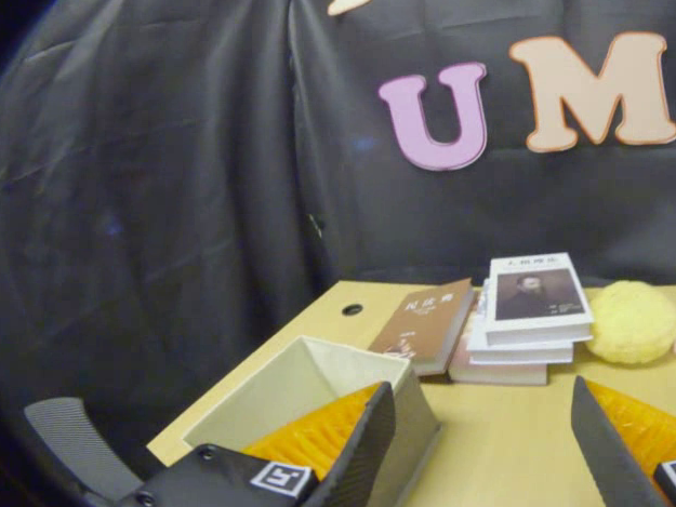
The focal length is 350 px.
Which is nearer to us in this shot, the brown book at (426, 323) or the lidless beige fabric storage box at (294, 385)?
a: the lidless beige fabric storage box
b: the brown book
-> a
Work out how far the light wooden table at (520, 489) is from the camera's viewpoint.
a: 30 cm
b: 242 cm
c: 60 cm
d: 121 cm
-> a
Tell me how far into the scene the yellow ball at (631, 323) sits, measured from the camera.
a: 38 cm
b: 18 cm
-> a
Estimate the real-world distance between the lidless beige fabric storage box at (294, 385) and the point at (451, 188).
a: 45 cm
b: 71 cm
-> b
